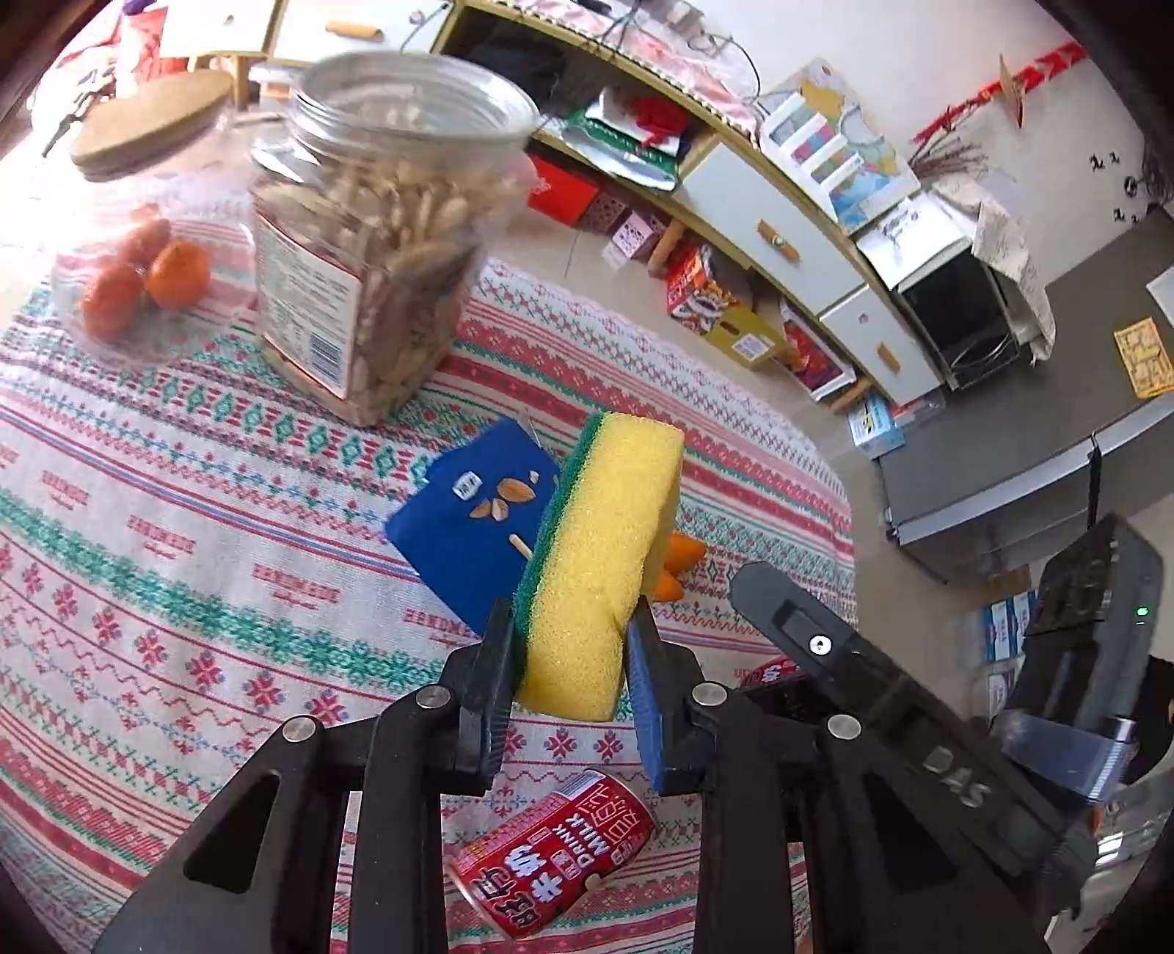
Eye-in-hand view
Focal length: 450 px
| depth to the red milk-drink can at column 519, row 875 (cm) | 12.9 |
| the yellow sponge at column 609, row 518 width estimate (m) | 0.037 |
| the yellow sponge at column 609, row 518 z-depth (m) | 0.127 |
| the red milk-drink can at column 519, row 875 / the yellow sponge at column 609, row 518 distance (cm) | 14.5 |
